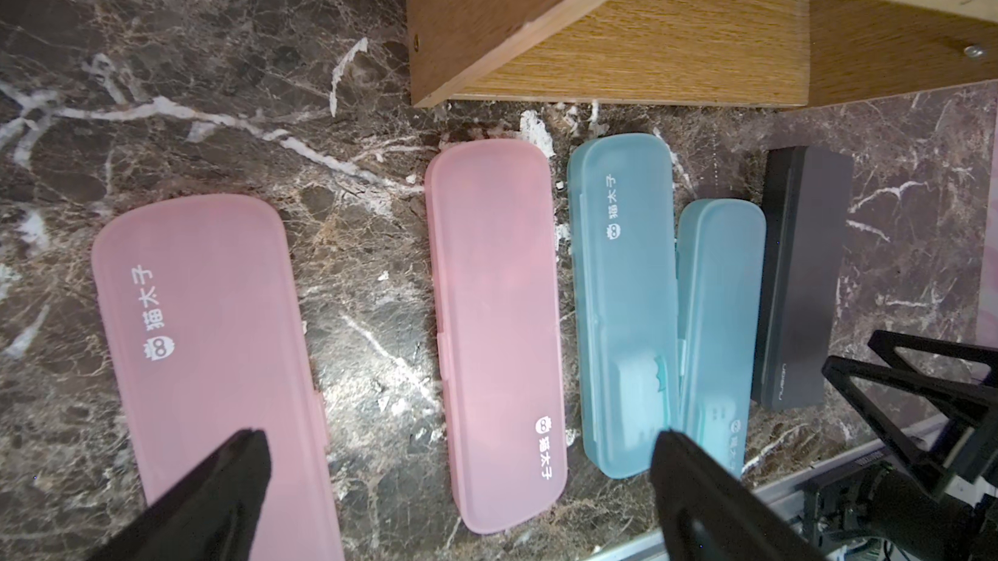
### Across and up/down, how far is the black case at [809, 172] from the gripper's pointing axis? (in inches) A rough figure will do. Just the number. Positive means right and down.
[11, 1]

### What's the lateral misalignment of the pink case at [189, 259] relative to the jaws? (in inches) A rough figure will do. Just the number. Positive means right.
-5

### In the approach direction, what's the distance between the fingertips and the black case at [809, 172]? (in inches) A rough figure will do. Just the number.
9

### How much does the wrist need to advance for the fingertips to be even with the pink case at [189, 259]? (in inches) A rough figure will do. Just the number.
3

